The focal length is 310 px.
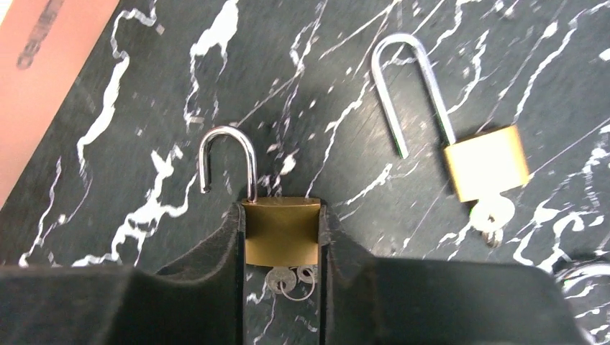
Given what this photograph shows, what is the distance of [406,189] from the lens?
0.149 meters

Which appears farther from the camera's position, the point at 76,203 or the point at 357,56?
the point at 76,203

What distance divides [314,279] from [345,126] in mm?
79

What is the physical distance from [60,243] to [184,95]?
0.107m

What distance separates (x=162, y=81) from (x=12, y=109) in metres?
0.060

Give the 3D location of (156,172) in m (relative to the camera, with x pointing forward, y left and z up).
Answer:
(0.154, 0.074, 0.001)

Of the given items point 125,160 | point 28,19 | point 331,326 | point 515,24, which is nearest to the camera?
point 331,326

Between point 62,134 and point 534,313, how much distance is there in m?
0.192

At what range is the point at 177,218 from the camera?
0.158m

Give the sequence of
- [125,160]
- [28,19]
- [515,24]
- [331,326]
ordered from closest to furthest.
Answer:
[331,326], [28,19], [515,24], [125,160]

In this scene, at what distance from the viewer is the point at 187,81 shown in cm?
14.5

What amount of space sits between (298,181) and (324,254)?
0.064 m

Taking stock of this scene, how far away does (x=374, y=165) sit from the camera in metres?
0.147

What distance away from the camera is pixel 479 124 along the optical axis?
141 millimetres

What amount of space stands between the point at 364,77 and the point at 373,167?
0.136 feet

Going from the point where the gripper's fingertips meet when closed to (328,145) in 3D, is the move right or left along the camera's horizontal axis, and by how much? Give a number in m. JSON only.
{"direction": "right", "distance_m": 0.019}

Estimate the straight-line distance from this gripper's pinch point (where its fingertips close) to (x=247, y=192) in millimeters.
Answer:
22

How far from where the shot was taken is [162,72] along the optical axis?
0.145 meters

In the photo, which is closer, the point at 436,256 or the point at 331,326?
the point at 331,326

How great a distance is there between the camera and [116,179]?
15.6 cm

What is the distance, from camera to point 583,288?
0.153 metres

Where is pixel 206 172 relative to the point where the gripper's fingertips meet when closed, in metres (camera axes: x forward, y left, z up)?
(0.002, 0.040, 0.019)

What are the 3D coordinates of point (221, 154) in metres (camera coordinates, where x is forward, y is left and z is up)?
(0.151, 0.041, 0.010)

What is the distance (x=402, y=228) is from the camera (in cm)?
15.2

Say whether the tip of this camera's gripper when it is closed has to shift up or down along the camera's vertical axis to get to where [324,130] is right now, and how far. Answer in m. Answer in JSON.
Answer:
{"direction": "up", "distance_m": 0.039}

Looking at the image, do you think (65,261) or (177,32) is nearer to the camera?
(177,32)

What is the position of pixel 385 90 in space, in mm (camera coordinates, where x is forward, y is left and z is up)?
(138, -35, 38)
